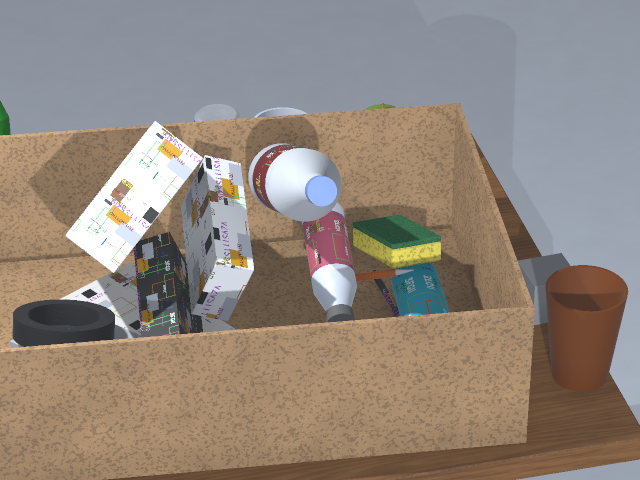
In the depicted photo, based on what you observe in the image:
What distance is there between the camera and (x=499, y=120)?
4375 millimetres

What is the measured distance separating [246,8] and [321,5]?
0.532 feet

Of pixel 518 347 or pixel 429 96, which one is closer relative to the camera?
pixel 518 347

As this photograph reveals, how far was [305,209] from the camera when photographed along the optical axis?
7.480 ft

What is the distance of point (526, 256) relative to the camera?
8.380 feet

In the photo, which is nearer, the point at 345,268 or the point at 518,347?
the point at 518,347

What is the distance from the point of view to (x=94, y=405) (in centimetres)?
217.5

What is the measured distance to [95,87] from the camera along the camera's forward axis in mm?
4484

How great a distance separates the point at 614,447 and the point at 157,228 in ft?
1.971

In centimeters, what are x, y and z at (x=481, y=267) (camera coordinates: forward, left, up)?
(242.2, -17.7, -3.0)

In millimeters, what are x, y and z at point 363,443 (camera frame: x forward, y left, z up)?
(2248, -44, -207)

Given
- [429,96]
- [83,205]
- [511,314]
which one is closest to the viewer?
[511,314]

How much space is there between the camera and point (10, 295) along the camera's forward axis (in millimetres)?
2487

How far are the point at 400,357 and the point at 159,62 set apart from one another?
245.9 cm

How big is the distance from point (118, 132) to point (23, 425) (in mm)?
422

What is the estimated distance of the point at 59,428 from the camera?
2185 millimetres

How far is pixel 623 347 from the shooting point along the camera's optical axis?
376.0 centimetres
